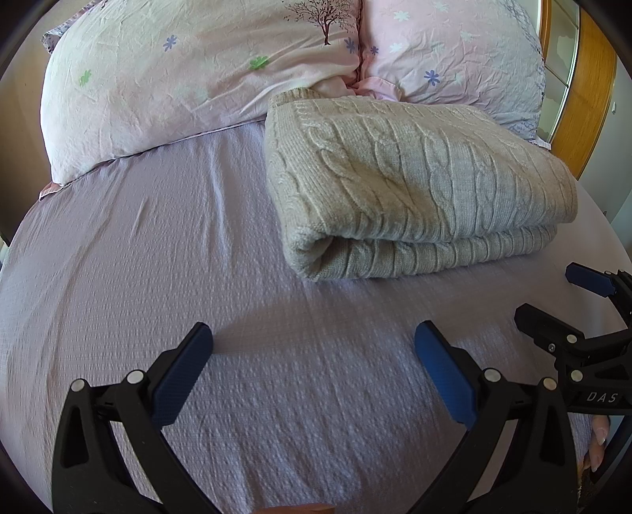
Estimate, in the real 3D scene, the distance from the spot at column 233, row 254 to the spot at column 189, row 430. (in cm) Around 9.9 cm, point to point.
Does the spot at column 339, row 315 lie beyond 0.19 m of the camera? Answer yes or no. No.
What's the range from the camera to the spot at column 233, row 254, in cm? I'd estimate 13.6 cm.
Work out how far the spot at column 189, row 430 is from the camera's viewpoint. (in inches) I'd say 3.0 in.
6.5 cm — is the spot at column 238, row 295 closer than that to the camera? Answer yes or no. No.
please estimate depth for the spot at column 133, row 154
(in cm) Roughly 23.3 cm from the viewpoint.
